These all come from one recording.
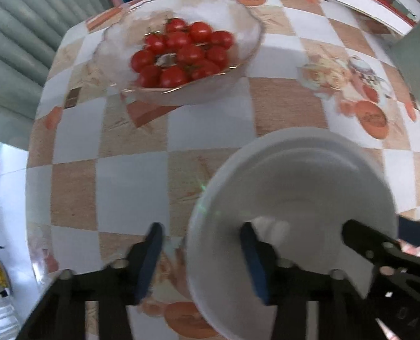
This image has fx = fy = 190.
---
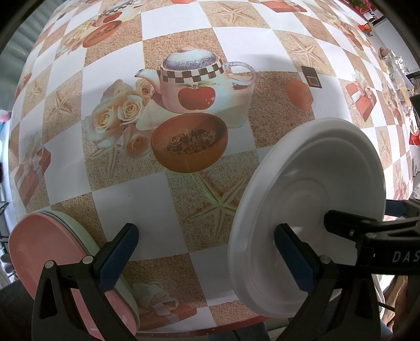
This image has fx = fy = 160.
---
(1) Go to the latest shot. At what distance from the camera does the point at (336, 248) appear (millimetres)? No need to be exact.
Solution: 108
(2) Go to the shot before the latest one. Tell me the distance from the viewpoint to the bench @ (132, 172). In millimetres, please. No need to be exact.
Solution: 150
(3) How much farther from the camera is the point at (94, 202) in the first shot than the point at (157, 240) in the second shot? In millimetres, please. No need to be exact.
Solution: 34
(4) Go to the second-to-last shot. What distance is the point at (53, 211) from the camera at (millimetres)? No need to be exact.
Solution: 150
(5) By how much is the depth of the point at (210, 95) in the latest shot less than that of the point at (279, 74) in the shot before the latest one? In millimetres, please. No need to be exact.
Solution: 44
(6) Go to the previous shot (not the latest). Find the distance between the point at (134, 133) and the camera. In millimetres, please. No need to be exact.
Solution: 155
